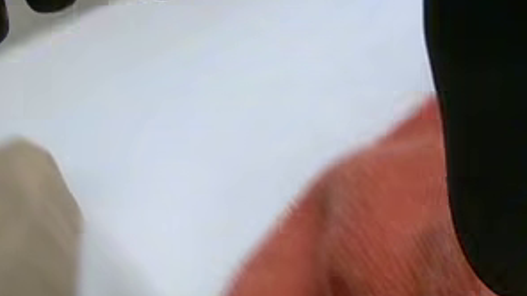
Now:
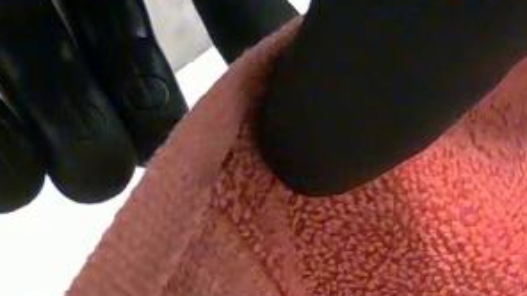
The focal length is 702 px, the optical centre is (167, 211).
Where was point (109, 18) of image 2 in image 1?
moved
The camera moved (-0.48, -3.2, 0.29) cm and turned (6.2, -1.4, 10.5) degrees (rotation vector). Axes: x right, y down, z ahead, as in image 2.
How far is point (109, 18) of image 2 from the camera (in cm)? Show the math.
Same point in image 1: it moved, so can't triangulate
Depth ≈ 13.2 cm
